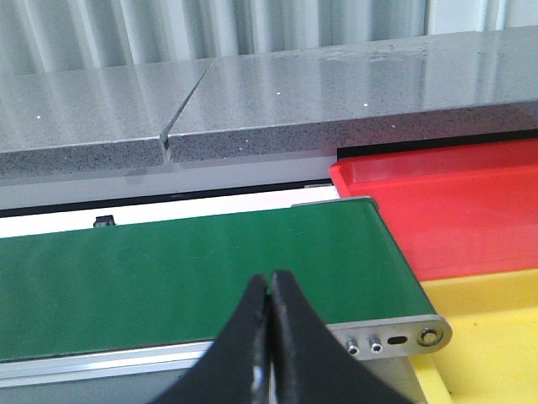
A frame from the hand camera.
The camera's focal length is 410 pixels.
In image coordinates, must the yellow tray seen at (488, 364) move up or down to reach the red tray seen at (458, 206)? up
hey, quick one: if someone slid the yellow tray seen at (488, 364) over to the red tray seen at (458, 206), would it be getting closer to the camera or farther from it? farther
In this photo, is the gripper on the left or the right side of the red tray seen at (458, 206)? left
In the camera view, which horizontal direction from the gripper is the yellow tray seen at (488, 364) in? right
